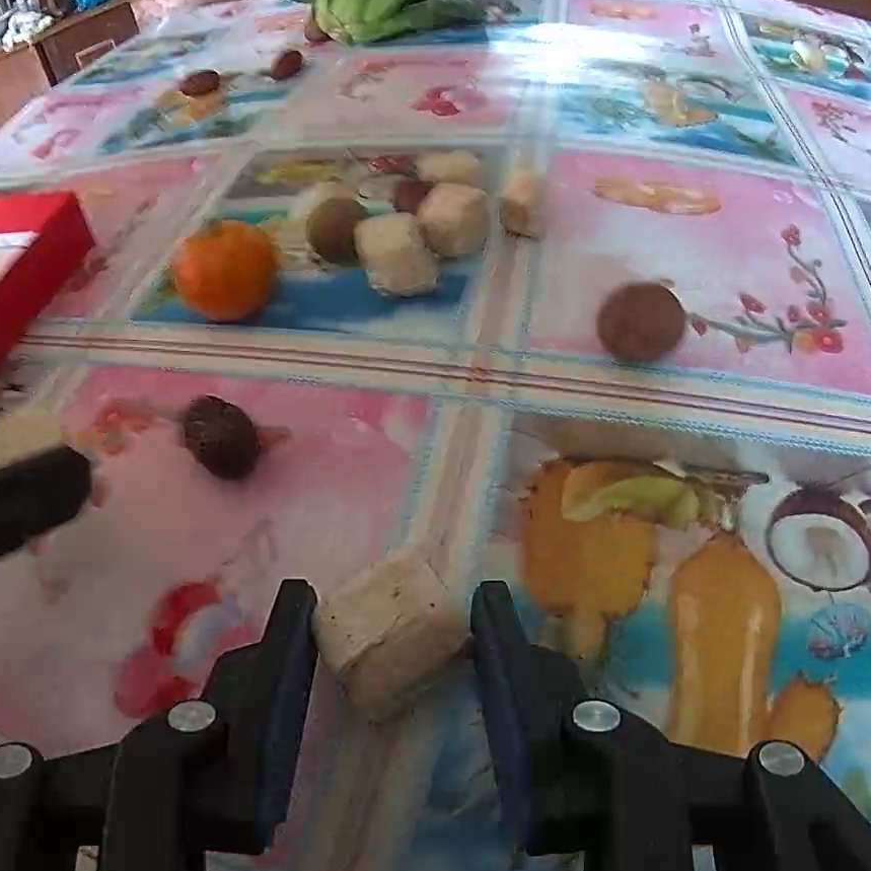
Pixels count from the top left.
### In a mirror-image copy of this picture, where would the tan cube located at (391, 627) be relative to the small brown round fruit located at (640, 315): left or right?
Right.

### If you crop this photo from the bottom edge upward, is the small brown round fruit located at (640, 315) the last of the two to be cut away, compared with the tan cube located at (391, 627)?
Yes.

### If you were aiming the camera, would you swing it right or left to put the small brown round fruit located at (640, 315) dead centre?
Right.

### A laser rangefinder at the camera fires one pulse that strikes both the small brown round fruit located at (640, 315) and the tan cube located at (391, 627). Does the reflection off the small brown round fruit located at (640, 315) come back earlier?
No.

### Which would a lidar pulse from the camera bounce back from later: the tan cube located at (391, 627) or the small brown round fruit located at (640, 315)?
The small brown round fruit.

